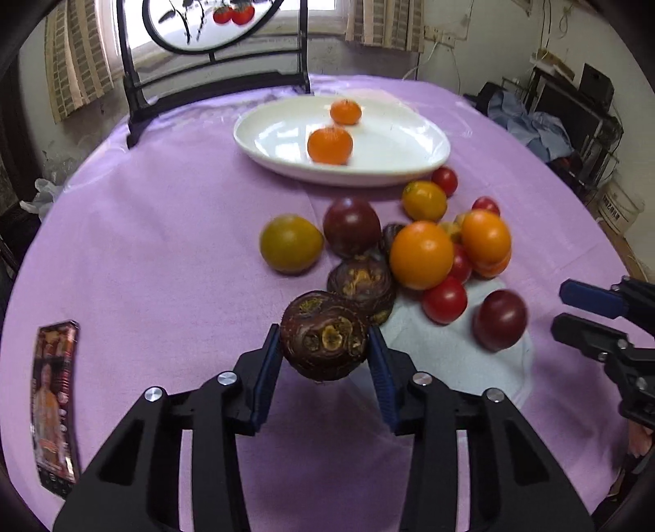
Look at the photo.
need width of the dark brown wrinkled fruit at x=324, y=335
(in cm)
approx. 3.9 cm
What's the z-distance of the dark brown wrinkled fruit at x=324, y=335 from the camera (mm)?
approx. 105 mm
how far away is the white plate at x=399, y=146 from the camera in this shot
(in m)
approx. 0.285 m
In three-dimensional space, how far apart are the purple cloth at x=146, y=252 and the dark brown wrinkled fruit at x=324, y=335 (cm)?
approx. 17.4 cm
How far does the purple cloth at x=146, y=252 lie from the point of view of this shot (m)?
approx. 0.177 m
